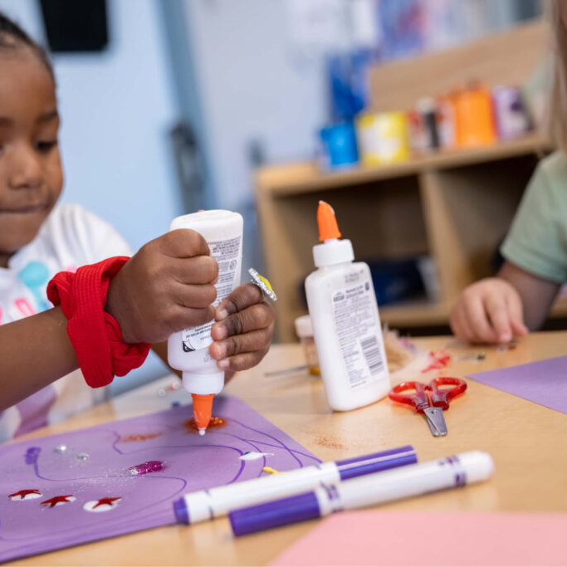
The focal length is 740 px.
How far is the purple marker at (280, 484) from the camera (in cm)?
46.2
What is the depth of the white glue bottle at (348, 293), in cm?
62.8
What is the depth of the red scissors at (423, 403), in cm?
61.9
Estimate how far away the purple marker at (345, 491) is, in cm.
44.0
